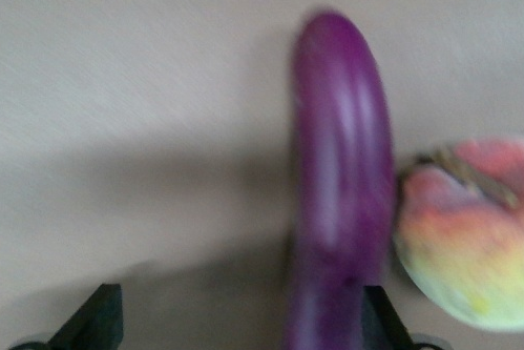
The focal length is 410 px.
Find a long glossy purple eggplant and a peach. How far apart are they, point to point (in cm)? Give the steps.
Long glossy purple eggplant: at (346, 171), depth ≈ 14.9 cm
Peach: at (498, 231), depth ≈ 15.3 cm
Gap in the image plane ≈ 6.3 cm
Depth gap = 15.3 - 14.9 = 0.4 cm
Straight-line distance = √(gap in the image plane² + depth gap²) = √(6.3² + 0.4²) = 6.3 cm
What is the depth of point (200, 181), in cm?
18.1
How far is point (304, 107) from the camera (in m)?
0.159
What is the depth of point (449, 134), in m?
0.213
